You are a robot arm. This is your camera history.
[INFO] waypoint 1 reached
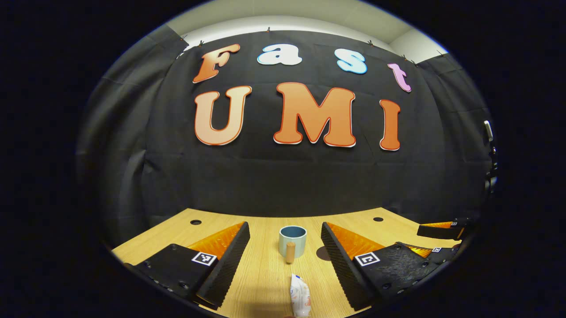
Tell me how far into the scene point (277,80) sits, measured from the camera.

22.2 inches

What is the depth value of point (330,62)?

21.4 inches

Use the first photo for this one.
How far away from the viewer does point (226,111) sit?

22.9 inches

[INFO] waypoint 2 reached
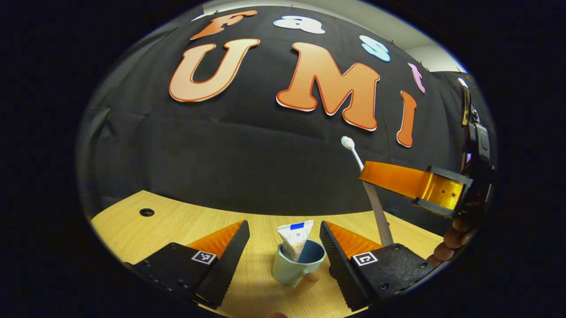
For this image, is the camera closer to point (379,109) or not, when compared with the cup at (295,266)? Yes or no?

no

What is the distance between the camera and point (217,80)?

13.5 inches

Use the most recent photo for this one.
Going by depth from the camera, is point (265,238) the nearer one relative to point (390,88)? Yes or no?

yes

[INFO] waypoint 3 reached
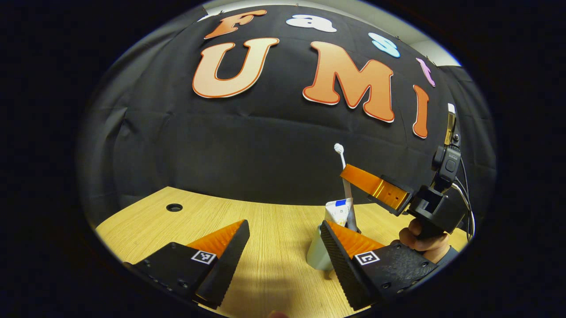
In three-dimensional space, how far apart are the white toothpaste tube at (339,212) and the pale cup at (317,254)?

4.9 inches

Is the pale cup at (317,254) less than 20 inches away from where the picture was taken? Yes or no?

yes

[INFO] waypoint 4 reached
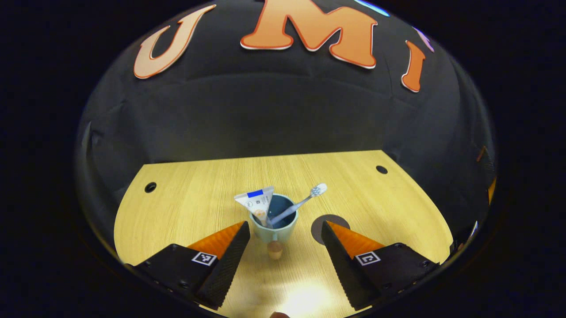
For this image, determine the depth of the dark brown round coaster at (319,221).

13.0 inches

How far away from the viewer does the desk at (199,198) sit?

14.3 inches

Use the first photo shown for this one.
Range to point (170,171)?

24.3 inches

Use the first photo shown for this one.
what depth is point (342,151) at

24.1 inches

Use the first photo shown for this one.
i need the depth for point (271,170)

24.7 inches

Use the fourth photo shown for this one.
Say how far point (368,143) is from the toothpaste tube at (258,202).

22.5 inches

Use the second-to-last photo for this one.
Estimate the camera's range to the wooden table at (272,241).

12.1 inches

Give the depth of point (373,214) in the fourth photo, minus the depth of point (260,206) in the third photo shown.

-6.1 inches

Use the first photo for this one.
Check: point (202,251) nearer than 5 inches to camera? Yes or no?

yes

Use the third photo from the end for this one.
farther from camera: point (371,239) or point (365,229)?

point (365,229)

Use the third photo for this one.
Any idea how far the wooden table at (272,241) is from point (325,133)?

16.0 inches

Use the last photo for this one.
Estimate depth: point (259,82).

12.4 inches

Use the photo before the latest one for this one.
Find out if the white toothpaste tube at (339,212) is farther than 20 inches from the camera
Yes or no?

no

